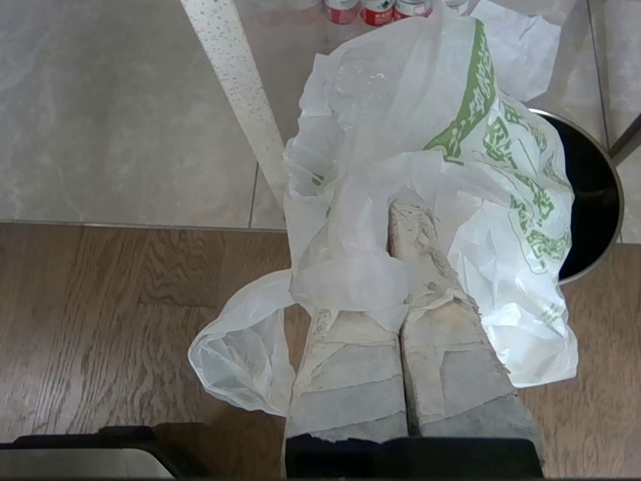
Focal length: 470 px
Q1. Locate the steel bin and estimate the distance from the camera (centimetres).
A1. (595, 199), 50.3 centimeters

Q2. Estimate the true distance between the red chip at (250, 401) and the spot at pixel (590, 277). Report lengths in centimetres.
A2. No red chip in this image.

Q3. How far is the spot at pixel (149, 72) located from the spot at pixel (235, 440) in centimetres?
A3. 69.5

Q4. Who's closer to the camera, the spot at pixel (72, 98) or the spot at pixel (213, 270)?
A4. spot at pixel (213, 270)

